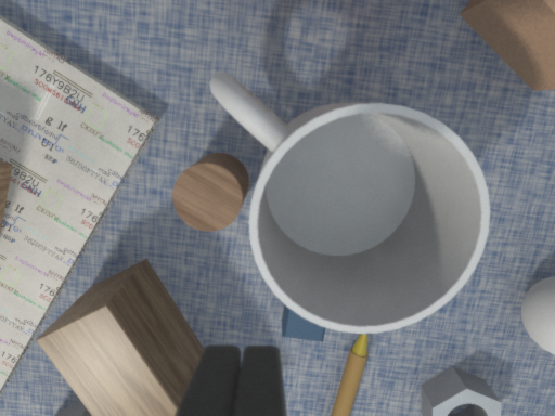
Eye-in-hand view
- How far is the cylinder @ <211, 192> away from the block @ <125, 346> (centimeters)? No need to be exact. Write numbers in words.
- Eight centimetres
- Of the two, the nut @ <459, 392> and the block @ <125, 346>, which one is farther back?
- The nut
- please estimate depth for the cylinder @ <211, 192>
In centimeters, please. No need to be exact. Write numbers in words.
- Eighteen centimetres
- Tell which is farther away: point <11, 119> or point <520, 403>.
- Point <520, 403>
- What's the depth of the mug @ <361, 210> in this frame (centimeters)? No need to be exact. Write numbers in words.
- Twenty-two centimetres
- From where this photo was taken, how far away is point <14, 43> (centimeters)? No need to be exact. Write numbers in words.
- Twenty centimetres
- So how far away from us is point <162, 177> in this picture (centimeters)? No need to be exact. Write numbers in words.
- Twenty-two centimetres
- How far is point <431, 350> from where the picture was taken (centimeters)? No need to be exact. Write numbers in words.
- Twenty-five centimetres
